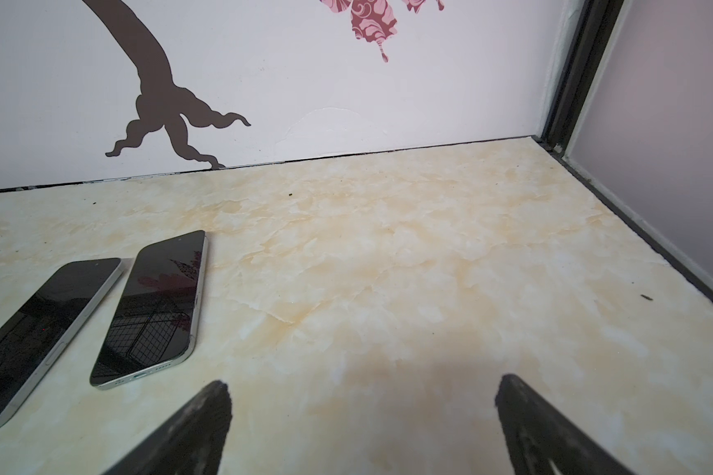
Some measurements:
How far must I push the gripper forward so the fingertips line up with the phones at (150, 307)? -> I'd say 12.8 cm.
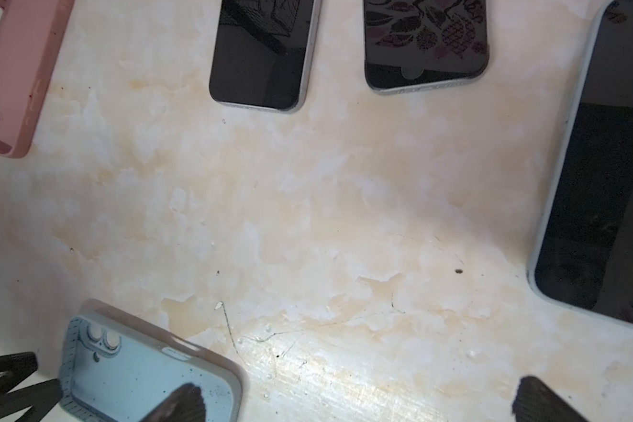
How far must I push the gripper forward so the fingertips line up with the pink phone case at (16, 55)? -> I'd say 24.7 cm.
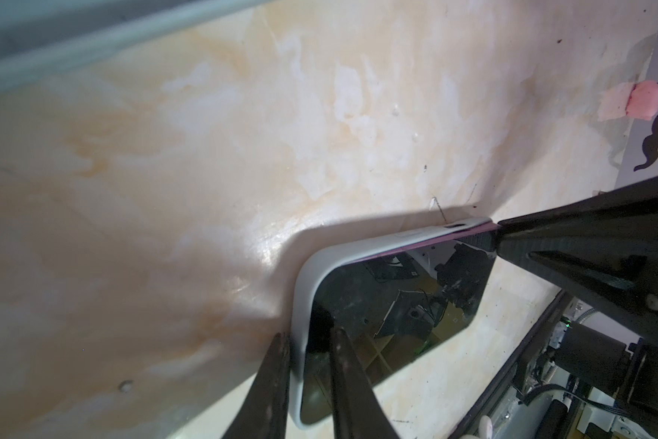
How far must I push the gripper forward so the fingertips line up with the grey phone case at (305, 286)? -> I'd say 0.6 cm.
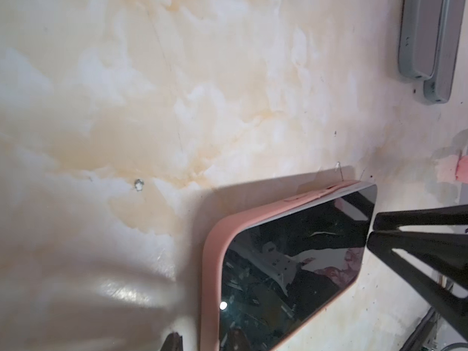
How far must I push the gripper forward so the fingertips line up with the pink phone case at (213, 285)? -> I'd say 1.5 cm.
